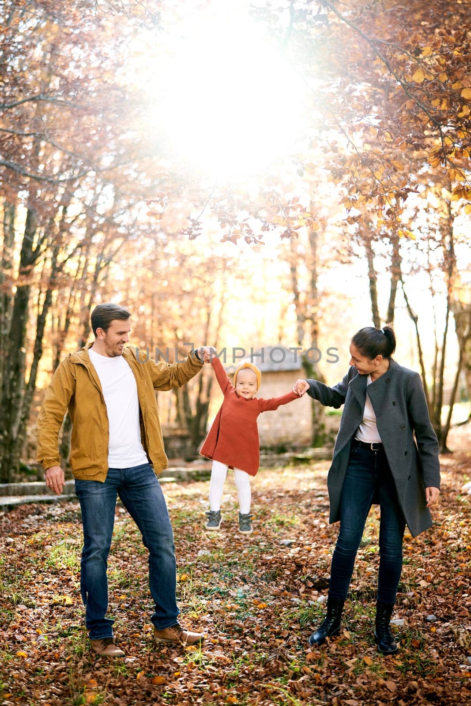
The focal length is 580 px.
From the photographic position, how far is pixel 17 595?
5066 millimetres

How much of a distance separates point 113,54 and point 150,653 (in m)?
8.77

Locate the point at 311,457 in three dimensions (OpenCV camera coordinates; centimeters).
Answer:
(223, 308, 1712)

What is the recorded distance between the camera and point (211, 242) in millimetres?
19594

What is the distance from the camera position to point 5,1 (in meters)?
7.77

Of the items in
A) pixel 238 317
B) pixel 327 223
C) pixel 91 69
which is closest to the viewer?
pixel 327 223

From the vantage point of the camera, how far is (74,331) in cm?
1555

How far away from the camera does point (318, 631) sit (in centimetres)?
424

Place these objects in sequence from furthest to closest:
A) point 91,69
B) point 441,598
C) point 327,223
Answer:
point 91,69, point 327,223, point 441,598

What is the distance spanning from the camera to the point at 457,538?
6184 millimetres

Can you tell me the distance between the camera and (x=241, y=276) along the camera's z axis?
2052 centimetres

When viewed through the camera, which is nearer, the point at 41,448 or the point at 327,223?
the point at 41,448

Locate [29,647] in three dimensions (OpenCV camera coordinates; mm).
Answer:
(-1487, 2128, 4207)

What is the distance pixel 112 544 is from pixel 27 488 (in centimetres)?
320

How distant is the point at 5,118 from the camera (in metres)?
8.98

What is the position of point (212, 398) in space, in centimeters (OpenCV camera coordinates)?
(-133, 269, 3438)

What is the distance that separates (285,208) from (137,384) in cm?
272

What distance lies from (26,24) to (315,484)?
362 inches

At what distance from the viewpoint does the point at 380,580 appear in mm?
4195

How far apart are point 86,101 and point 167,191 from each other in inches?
143

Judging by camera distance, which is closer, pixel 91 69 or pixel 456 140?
pixel 456 140

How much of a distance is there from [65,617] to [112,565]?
1194 mm

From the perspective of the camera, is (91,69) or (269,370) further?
(269,370)
